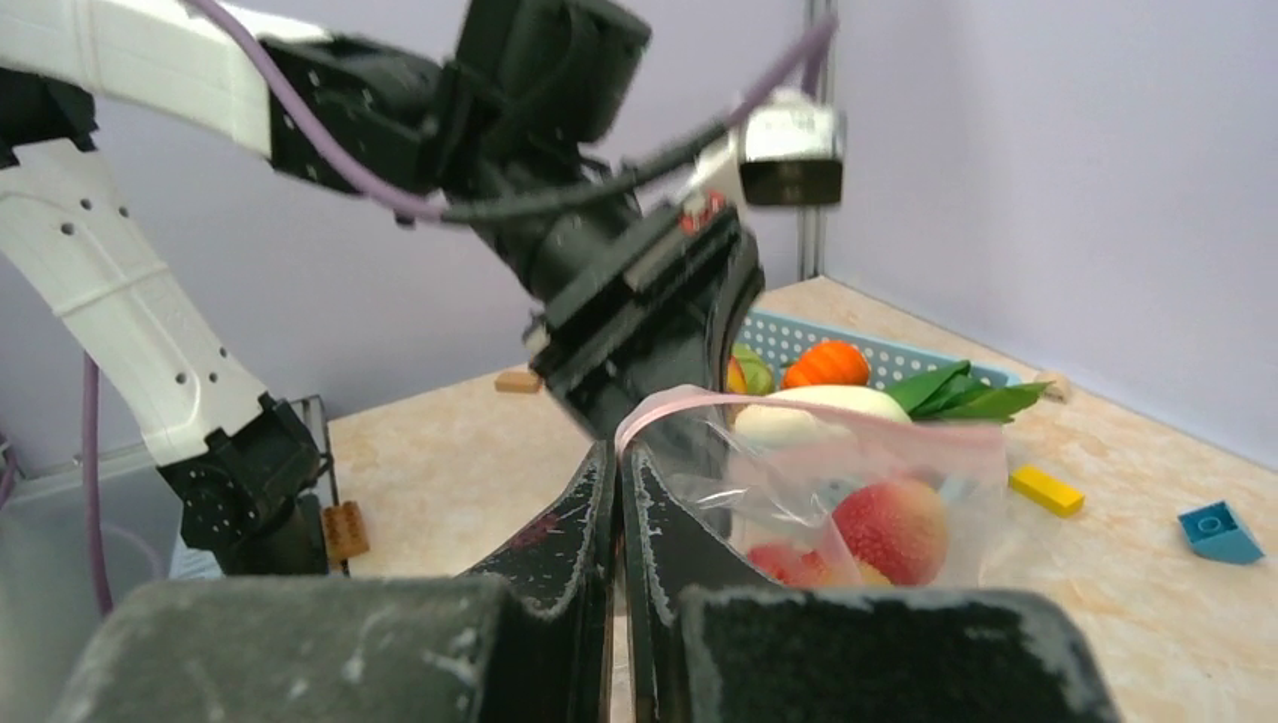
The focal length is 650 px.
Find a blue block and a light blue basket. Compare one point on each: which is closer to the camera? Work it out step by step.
Blue block: pixel (1218, 535), depth ≈ 45.4 cm
Light blue basket: pixel (778, 335), depth ≈ 67.9 cm
Depths: 45.4 < 67.9
Closer to the camera: blue block
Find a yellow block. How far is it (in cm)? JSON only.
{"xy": [1031, 481], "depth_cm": 53.3}
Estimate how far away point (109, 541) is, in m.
0.57
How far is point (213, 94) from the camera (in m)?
0.29
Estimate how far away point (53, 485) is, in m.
0.65
